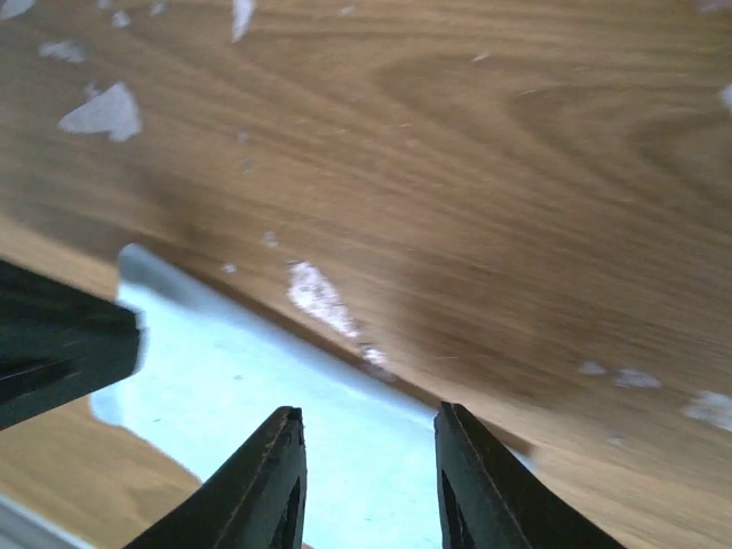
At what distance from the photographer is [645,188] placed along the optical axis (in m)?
0.107

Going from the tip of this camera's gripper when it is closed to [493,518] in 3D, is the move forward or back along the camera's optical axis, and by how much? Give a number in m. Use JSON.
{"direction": "back", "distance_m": 0.034}

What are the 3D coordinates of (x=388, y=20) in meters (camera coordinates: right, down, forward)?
(0.005, -0.068, 0.119)

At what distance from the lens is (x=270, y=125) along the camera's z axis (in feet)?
0.435

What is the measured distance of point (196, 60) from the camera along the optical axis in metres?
0.137

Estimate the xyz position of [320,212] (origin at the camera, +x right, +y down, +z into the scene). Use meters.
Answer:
(-0.014, -0.019, 0.132)

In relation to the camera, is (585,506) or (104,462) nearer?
(585,506)

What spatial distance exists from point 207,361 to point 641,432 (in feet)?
0.431

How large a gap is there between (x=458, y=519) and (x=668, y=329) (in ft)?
0.235

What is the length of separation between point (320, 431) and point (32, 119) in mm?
150

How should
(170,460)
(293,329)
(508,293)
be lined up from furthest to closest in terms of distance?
(170,460) > (293,329) > (508,293)

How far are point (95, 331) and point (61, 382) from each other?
1.5cm

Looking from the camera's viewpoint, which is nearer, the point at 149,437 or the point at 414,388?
the point at 414,388

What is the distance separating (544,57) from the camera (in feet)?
0.359

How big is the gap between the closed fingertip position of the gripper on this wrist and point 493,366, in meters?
0.045

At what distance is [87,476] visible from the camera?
17.7cm

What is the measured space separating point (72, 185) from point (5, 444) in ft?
0.392

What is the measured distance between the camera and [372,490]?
0.141 m

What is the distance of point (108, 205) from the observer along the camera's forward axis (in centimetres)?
15.4

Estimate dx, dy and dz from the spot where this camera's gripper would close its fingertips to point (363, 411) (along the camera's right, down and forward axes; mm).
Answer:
(-2, 9, 42)

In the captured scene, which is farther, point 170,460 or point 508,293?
point 170,460

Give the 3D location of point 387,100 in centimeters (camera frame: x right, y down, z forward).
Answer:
(0.5, -4.8, 12.2)

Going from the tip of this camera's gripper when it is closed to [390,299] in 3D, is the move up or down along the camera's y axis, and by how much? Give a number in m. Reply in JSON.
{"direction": "up", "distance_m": 0.026}

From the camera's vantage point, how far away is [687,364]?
11.0 cm

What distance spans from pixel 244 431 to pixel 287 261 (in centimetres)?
6.2

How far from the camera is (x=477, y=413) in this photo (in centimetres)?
12.8

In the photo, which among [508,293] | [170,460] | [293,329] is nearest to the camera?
[508,293]
